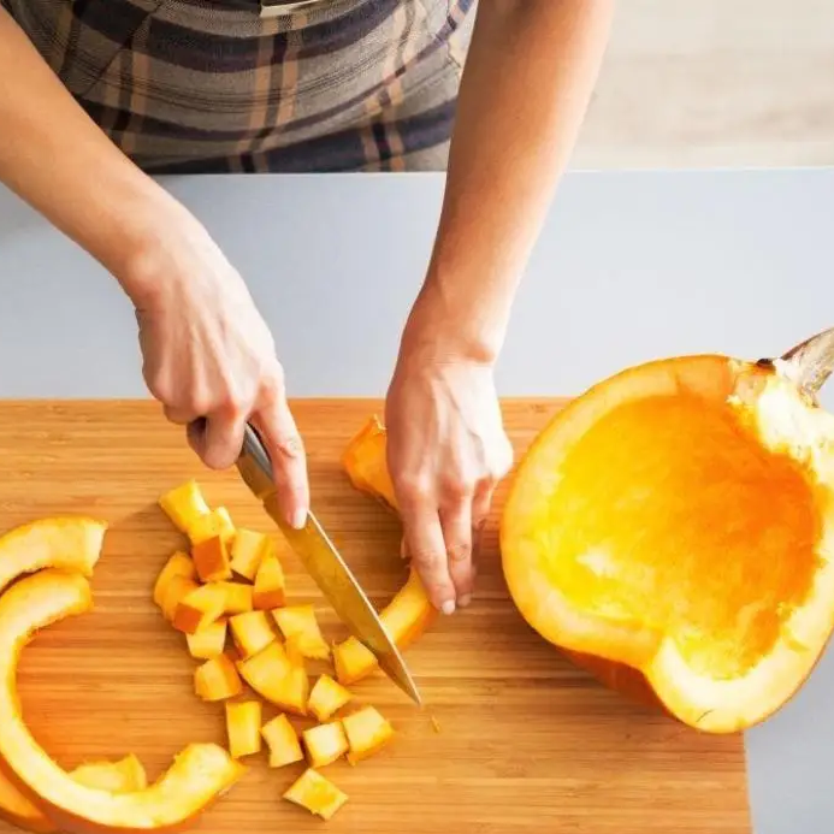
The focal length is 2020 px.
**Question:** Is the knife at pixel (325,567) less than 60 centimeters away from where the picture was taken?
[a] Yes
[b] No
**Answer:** [b]

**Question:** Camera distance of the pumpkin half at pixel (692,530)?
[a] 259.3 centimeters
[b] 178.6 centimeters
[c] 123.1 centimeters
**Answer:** [c]

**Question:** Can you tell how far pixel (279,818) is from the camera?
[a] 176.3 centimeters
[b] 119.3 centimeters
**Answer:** [b]

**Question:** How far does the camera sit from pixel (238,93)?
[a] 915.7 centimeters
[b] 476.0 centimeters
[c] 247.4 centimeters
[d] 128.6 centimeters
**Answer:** [d]

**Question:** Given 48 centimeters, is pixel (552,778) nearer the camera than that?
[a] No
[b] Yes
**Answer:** [a]

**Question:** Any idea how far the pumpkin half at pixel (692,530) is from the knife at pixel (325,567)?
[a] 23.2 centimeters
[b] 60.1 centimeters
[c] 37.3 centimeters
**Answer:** [a]

